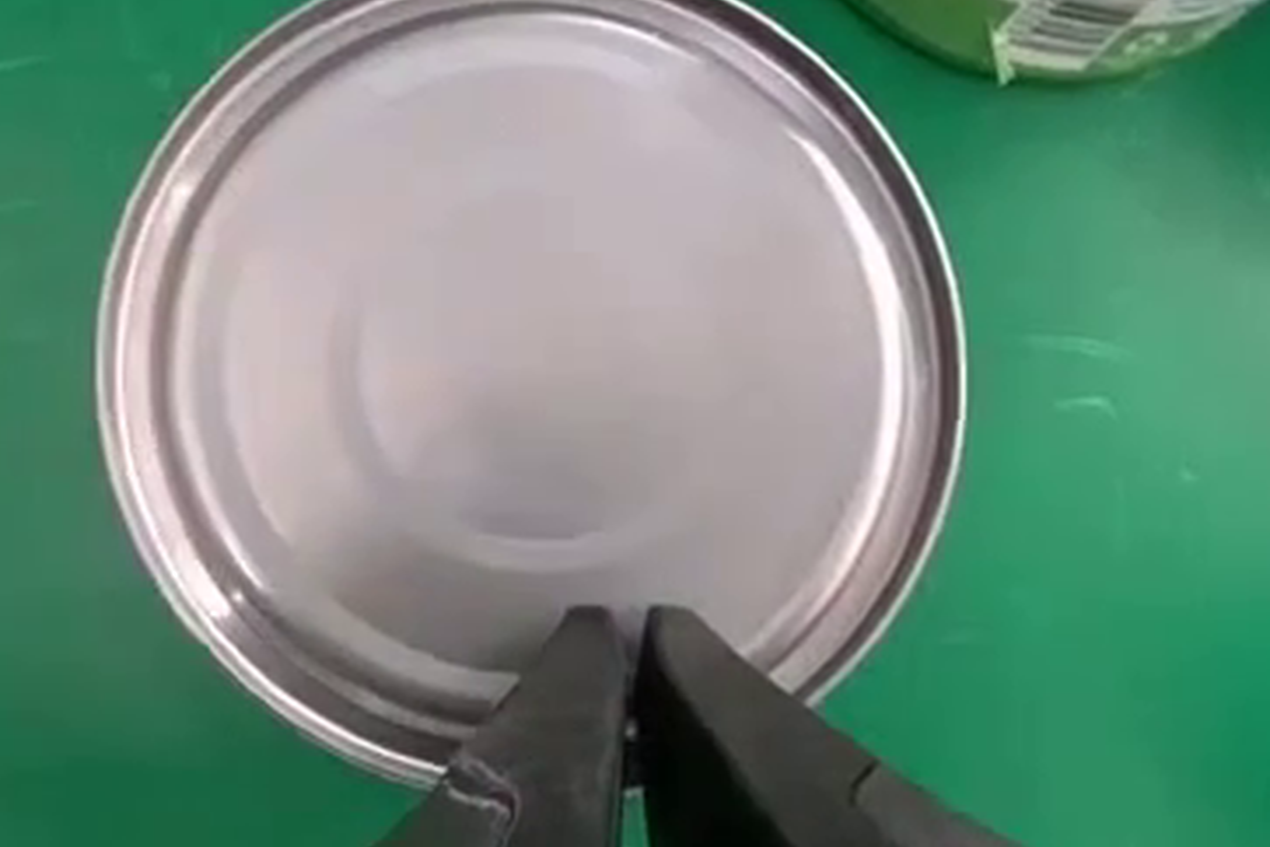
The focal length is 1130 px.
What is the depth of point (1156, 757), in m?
0.16
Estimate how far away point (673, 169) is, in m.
0.14
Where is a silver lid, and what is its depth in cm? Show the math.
Location: (533, 365)
Opposite edges: (105, 438), (943, 257)
Size in the image = √((943 - 105)² + (438 - 257)²) = 857 px
Physical size ≈ 10.2 cm
Depth = focal length · physical size / size in the image = 1130 · 10.2 / 857 = 13.4 cm
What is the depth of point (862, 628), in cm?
13.5
